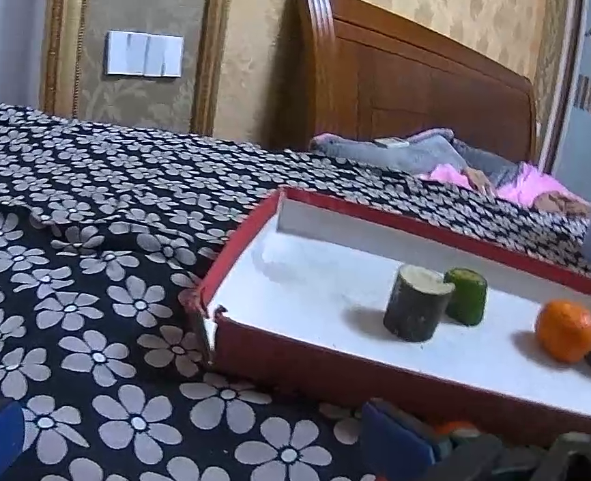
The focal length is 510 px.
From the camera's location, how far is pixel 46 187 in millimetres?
401

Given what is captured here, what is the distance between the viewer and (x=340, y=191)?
1.801 ft

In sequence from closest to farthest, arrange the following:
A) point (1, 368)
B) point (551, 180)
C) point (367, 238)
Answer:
point (1, 368) < point (367, 238) < point (551, 180)

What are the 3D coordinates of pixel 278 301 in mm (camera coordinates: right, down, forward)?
(-10, 35, 293)

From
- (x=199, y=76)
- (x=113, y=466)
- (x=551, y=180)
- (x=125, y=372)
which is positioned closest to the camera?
(x=113, y=466)

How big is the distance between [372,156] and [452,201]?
66.9 centimetres

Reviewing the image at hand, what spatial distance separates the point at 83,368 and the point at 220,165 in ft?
1.207

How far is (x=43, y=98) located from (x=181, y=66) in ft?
1.025

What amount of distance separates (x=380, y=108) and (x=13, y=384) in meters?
1.402

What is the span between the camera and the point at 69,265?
0.930ft

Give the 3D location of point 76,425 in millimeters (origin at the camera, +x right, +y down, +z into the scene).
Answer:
(-81, 70, 170)

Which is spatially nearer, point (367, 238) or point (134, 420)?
point (134, 420)

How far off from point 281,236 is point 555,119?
3.168m

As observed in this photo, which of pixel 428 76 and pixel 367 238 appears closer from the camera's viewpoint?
pixel 367 238

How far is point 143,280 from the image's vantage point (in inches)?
10.89

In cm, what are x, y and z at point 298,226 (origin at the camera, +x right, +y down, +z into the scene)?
(0.2, -1.1, 38.1)

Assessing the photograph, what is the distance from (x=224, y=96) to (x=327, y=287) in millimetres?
958

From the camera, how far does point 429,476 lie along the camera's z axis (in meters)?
0.077

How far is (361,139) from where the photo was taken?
1.407m

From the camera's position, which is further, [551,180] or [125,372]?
[551,180]

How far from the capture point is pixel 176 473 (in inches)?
6.59

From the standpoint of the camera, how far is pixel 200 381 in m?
0.215

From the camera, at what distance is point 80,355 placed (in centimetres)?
20.7
